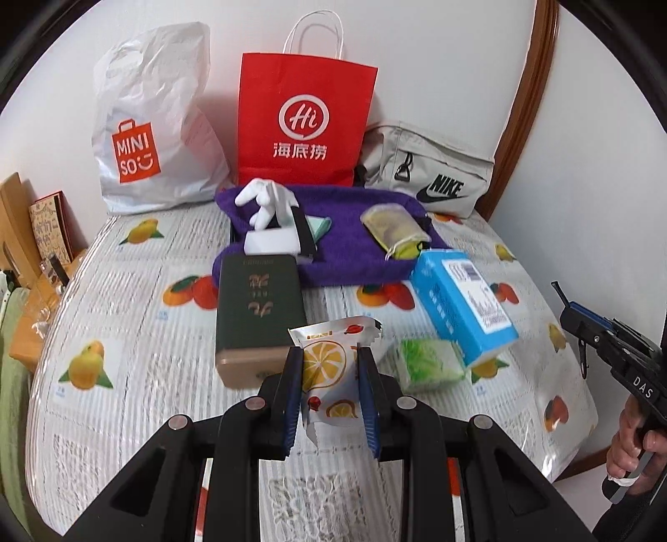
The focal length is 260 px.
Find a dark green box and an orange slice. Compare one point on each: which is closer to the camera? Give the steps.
Dark green box: pixel (259, 316), depth: about 20.7 cm
Orange slice: pixel (329, 367), depth: about 11.2 cm
Comparison: 11.2 < 20.7
Closer to the camera: orange slice
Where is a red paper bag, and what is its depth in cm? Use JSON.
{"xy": [304, 124], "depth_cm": 37.4}
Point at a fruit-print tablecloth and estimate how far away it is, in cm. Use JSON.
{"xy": [124, 333], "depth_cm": 22.2}
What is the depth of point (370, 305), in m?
0.320
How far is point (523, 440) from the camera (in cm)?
21.0
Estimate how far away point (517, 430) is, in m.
0.220
